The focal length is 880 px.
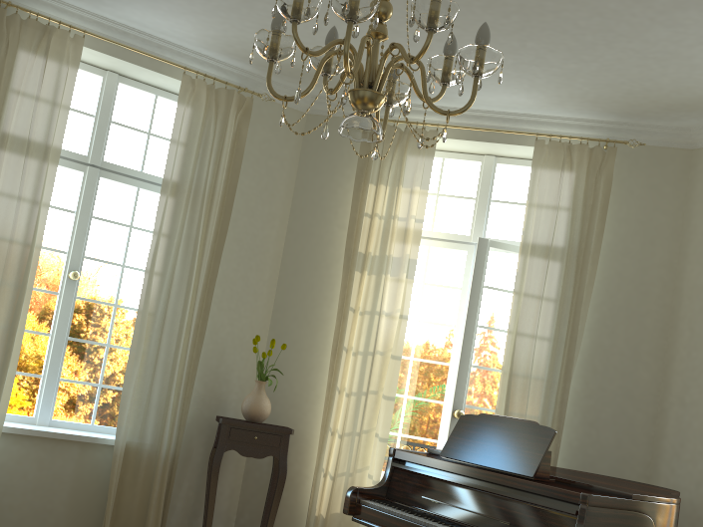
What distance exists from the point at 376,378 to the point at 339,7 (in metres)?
4.20

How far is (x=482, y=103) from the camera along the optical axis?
20.8 ft

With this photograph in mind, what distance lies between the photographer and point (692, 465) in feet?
18.5

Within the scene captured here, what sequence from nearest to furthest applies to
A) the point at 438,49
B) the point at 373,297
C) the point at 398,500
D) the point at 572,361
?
the point at 398,500 → the point at 438,49 → the point at 572,361 → the point at 373,297

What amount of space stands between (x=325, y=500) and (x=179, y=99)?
2.95m

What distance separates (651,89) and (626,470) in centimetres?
250

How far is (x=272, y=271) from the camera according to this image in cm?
664

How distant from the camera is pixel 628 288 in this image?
20.2 feet

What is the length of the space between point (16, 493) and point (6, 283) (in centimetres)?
137

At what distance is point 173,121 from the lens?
6.59 meters

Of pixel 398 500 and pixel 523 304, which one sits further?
pixel 523 304

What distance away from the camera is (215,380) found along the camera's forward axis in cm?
635

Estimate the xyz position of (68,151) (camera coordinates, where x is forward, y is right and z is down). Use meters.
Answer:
(6.14, -1.96, -0.77)

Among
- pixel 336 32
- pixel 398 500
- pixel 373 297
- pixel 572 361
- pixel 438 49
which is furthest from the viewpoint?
pixel 373 297

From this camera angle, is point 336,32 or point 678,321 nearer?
point 336,32

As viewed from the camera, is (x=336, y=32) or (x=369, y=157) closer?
(x=336, y=32)

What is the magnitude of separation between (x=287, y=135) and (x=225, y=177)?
2.31 feet

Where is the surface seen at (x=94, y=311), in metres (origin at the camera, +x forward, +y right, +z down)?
(6.21, -1.82, 0.34)

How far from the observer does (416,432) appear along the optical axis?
6.56 m

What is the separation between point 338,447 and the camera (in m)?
6.11

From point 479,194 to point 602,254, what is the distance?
1059 millimetres

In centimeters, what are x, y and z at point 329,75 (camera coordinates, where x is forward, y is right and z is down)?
(284, -7, -60)

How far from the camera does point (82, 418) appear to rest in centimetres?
612
